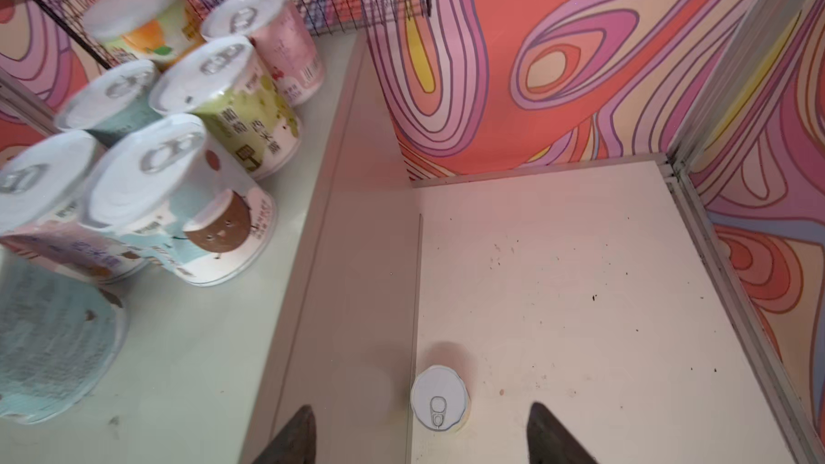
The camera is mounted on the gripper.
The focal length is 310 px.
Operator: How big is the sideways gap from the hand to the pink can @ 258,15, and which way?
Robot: 116 mm left
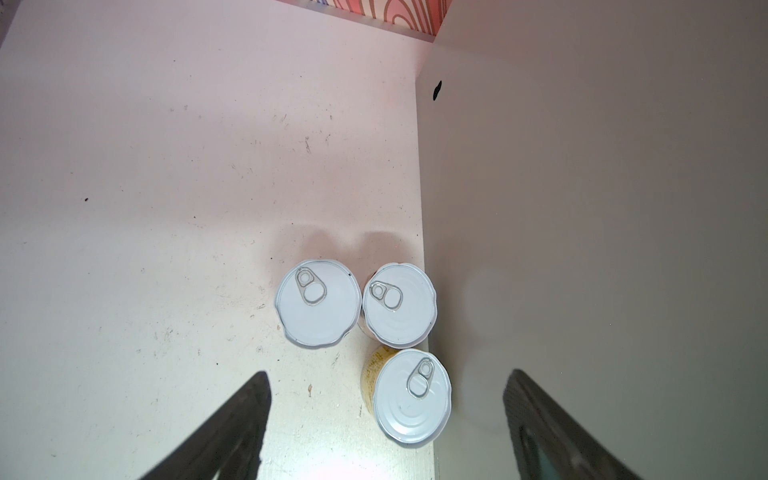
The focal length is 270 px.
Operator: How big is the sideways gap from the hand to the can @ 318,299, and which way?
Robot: 58 mm left
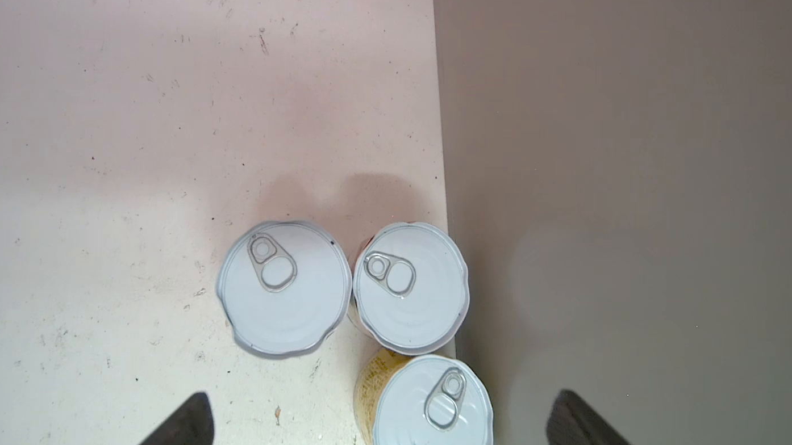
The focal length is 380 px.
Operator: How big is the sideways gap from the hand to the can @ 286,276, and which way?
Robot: 51 mm left
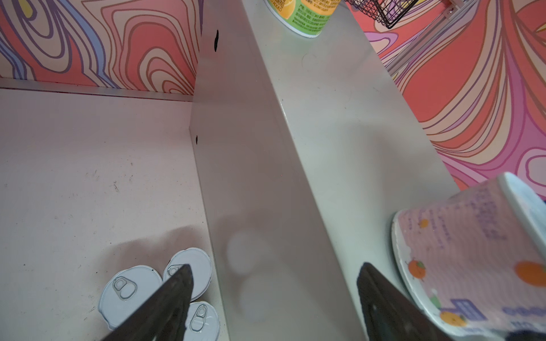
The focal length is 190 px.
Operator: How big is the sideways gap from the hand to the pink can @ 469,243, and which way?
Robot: 102 mm right
